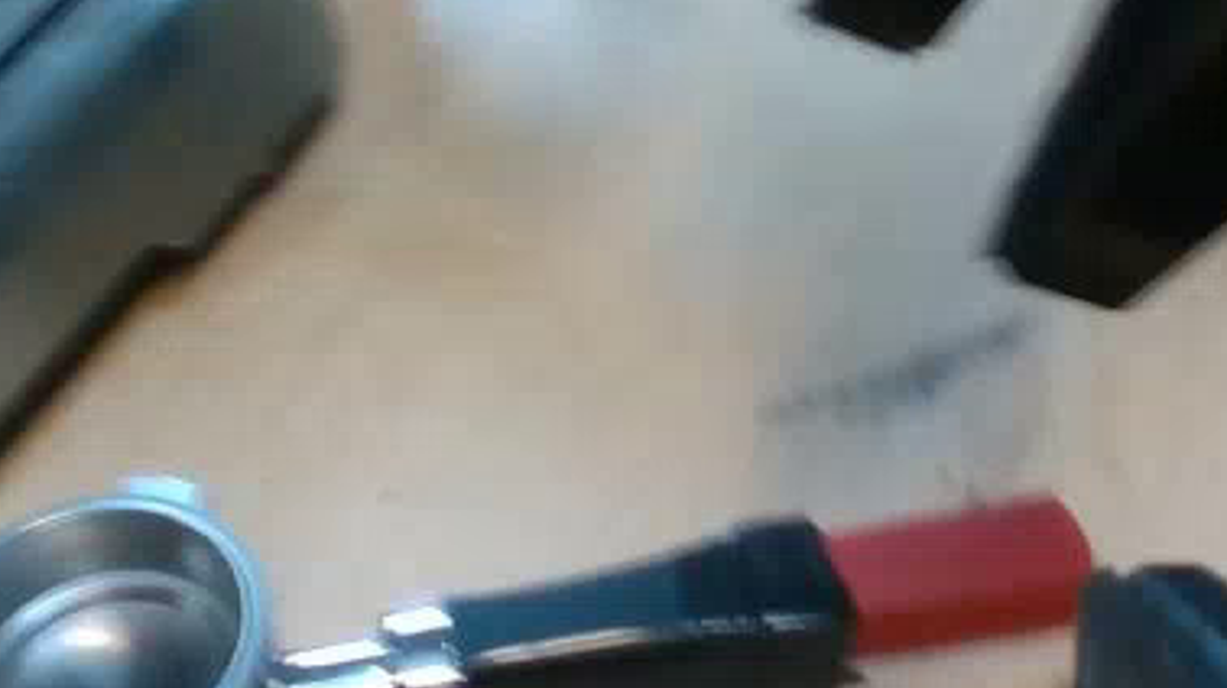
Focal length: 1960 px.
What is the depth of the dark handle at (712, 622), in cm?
34.8
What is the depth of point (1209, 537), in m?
0.391
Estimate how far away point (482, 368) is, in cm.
41.8
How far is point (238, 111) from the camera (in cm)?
42.4
